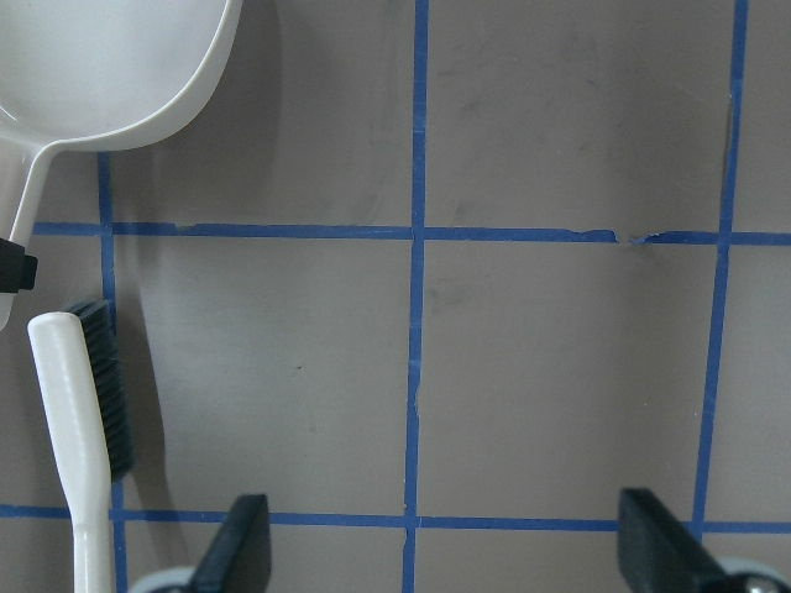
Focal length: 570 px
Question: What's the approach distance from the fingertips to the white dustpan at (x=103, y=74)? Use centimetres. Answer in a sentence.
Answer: The fingertips would come level with the white dustpan at (x=103, y=74) after a forward move of 29.3 cm.

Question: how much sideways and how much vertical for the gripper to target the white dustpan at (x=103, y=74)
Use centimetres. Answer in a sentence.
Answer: To aim the arm at the white dustpan at (x=103, y=74), jog it 23.7 cm to the left and 20.1 cm up.

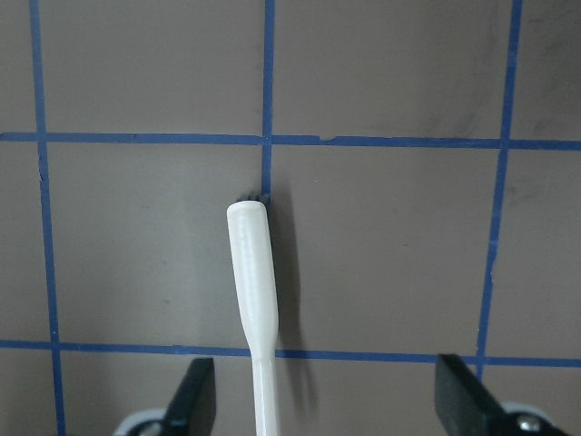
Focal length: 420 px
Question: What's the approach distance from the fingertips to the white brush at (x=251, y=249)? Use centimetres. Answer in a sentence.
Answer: The fingertips would come level with the white brush at (x=251, y=249) after a forward move of 23.9 cm.

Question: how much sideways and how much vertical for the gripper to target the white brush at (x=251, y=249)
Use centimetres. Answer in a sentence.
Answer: To aim the arm at the white brush at (x=251, y=249), jog it 5.2 cm to the left and 0.7 cm up.

